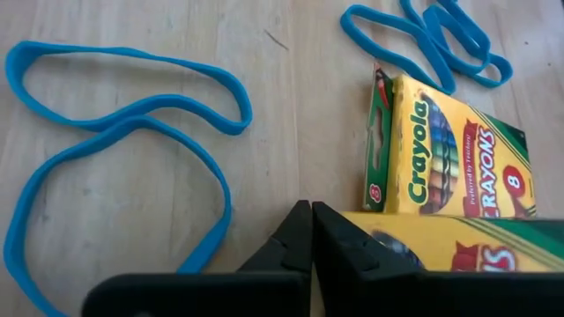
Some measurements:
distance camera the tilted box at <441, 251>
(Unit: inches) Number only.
3.9
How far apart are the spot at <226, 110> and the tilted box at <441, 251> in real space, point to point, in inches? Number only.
3.6
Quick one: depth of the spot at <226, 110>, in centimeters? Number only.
10.8
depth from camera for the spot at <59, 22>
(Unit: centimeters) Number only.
9.3
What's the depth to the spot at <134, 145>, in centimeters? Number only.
9.3
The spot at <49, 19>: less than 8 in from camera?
yep
